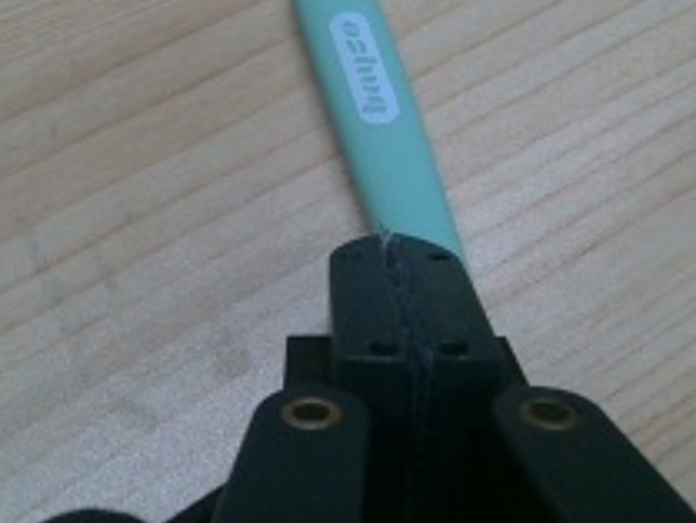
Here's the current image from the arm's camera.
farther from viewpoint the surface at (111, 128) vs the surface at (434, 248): the surface at (111, 128)
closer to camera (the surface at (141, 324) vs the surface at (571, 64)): the surface at (141, 324)
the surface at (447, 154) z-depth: 13 cm
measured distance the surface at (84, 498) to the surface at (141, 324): 3 cm
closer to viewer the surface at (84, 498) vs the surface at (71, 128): the surface at (84, 498)
